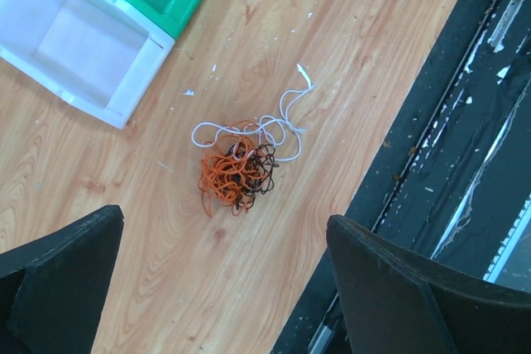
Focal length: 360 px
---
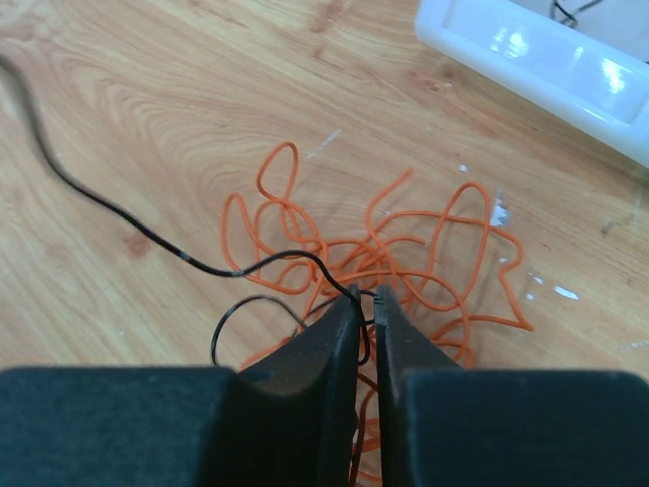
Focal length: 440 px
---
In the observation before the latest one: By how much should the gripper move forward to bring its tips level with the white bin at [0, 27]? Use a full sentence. Along the gripper's pointing direction, the white bin at [0, 27] lies ahead of the fingertips by 29.3 cm.
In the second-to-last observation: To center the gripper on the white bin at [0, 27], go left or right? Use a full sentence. To line up with the white bin at [0, 27], the gripper must shift left.
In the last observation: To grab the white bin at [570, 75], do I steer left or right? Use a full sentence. For alignment with the white bin at [570, 75], the direction of travel is right.
